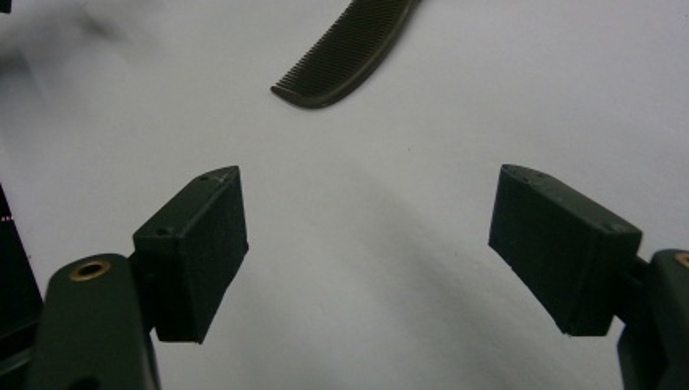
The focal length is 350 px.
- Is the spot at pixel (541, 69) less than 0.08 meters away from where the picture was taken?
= no
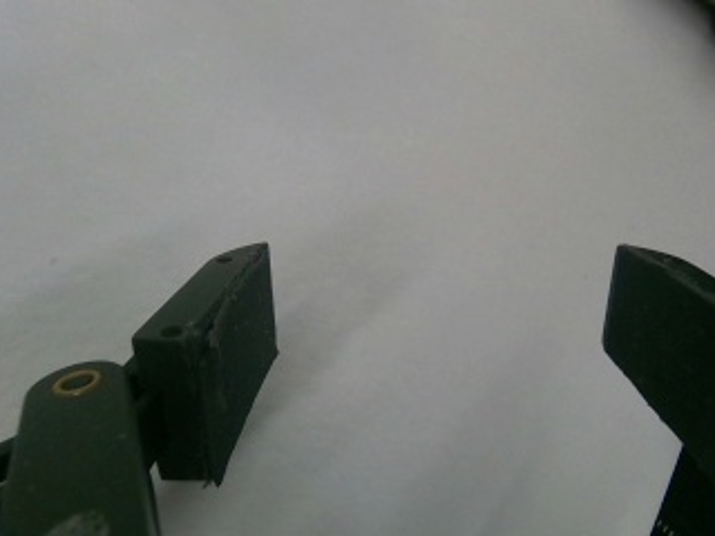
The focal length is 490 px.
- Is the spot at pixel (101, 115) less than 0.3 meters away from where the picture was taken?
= yes
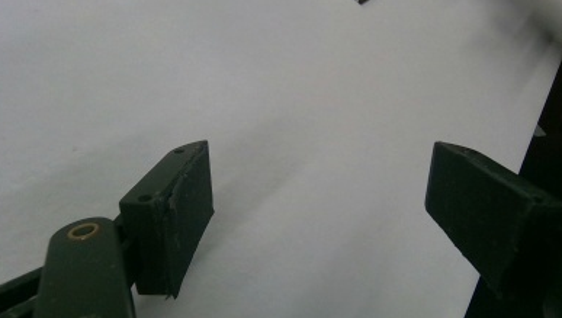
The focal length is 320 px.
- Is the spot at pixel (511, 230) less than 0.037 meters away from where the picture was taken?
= no
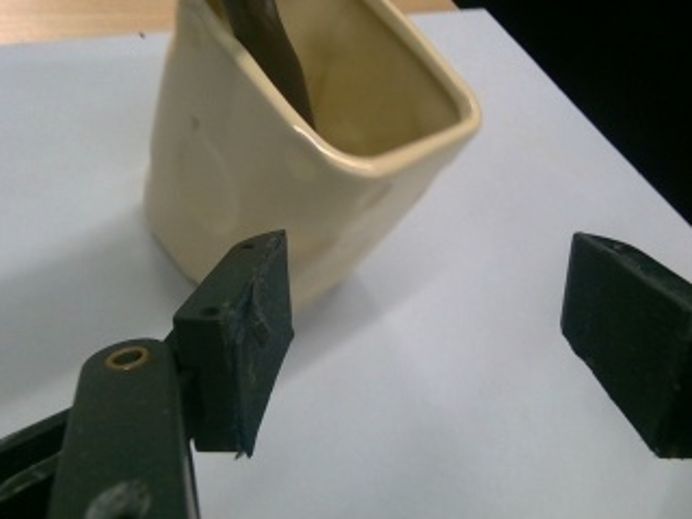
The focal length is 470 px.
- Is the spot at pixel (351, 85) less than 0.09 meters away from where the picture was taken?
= no
